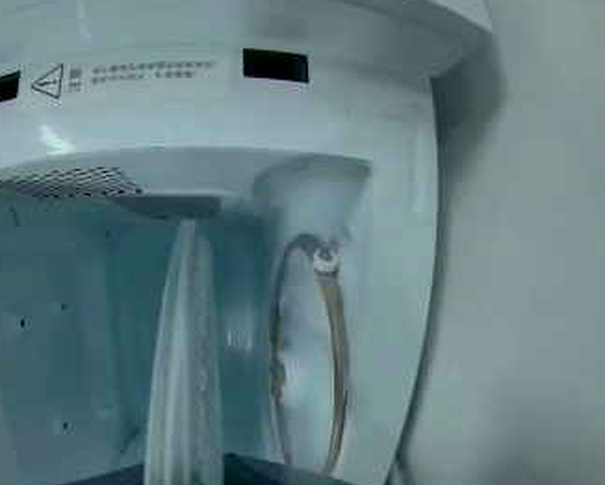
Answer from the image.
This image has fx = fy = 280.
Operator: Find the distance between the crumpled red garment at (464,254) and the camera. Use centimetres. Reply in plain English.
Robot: This photo doesn't show any crumpled red garment.
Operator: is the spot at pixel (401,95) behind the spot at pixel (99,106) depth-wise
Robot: yes
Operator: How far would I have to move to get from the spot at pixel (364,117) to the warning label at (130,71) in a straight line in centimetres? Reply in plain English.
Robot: They're about 8.1 cm apart.
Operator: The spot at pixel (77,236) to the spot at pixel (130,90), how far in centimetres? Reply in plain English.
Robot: approx 19.5 cm
